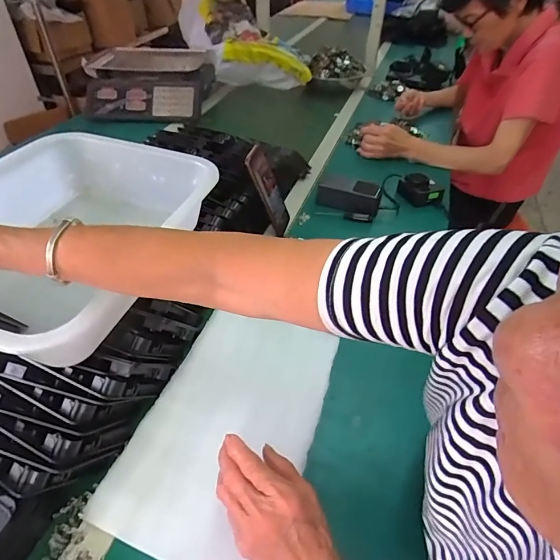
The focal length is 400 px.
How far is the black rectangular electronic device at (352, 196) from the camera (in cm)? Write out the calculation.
Edge pixels: (317, 187), (380, 201)
Physical span ≈ 13.6 cm
Span in the image = √((380 − 317)² + (201 − 187)²) = 65 px
Distance from the camera = focal length × physical span ÷ span in the image = 400 × 13.6 ÷ 65 = 83.7 cm
